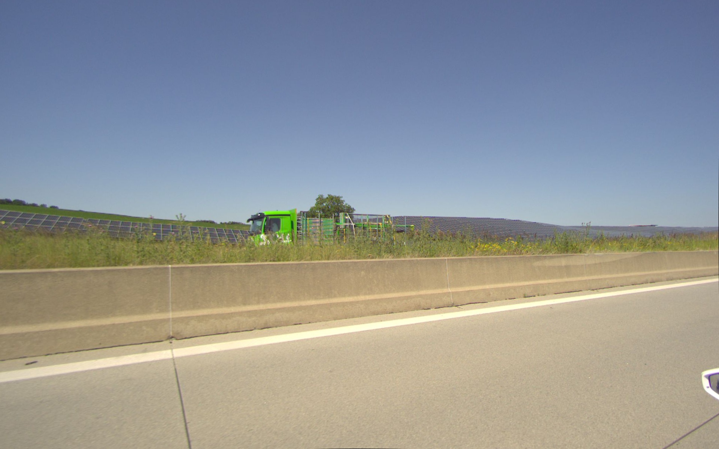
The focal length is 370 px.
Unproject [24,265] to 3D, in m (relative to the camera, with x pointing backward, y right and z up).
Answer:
(-4.49, -4.12, -0.45)

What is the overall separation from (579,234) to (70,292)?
13.8 m

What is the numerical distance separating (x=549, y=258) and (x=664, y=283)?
414 cm

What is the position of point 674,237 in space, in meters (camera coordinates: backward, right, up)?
(-14.07, 11.93, -0.38)

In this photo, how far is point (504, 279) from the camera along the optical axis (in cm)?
837

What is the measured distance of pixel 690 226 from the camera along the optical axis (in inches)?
628

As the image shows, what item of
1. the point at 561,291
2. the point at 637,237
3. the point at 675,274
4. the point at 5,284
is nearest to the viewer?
the point at 5,284

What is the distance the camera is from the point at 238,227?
5128 centimetres

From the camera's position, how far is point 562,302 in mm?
7517

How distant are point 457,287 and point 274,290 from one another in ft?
12.3

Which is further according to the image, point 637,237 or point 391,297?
point 637,237

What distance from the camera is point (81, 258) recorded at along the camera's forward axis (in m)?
4.89

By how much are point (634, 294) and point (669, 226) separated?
411 inches

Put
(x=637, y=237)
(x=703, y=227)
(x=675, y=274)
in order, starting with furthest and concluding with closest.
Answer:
(x=703, y=227)
(x=637, y=237)
(x=675, y=274)

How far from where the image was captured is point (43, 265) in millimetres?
4605

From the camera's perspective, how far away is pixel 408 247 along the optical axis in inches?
338

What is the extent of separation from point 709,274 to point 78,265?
18.1m

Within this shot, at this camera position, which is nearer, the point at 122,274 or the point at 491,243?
the point at 122,274

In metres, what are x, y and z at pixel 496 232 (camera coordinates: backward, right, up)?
(-12.03, 4.39, -0.15)

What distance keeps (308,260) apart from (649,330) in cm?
536

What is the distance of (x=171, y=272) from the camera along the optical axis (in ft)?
16.3

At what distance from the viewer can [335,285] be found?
6.21m

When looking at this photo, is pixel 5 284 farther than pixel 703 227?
No
